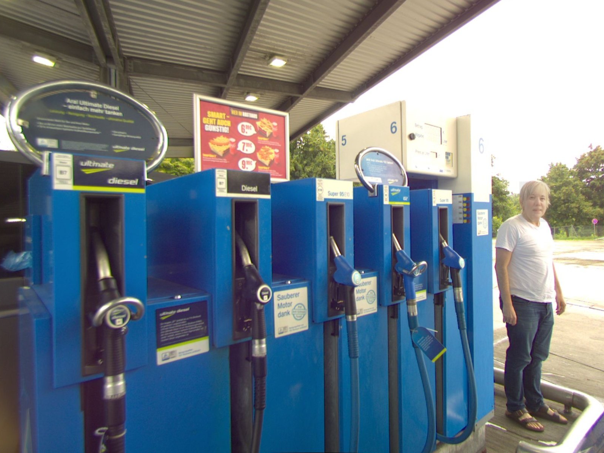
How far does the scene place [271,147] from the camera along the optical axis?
1.54 m

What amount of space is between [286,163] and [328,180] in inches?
7.7

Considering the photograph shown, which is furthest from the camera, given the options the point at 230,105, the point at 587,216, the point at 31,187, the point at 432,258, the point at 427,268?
the point at 587,216

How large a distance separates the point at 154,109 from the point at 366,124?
1349 mm

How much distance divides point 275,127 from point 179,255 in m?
1.24

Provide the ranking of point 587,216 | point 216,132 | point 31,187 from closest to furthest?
point 216,132, point 31,187, point 587,216

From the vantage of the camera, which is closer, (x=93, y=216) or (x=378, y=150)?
(x=93, y=216)

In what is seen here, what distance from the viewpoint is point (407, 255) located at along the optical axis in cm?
1757

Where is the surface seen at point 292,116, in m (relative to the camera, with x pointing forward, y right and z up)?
(1.58, -0.04, 0.45)

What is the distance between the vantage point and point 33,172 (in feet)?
6.42

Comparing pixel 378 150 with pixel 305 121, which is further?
pixel 378 150

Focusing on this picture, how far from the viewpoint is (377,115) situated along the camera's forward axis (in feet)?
6.80

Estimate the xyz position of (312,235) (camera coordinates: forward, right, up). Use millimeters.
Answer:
(2027, 58, -46)

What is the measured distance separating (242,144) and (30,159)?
135 centimetres

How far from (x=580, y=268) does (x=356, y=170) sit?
14.2 m

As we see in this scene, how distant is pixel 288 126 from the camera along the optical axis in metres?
1.70

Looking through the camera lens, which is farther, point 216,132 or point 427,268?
point 427,268

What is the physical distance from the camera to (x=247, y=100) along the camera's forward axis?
61.6 inches

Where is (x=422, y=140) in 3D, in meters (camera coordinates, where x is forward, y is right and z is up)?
(1.73, 0.57, 0.39)

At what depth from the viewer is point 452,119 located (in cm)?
198

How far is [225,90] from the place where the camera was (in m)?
1.53

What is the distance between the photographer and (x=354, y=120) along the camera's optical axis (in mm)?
2146

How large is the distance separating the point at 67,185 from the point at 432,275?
412 inches
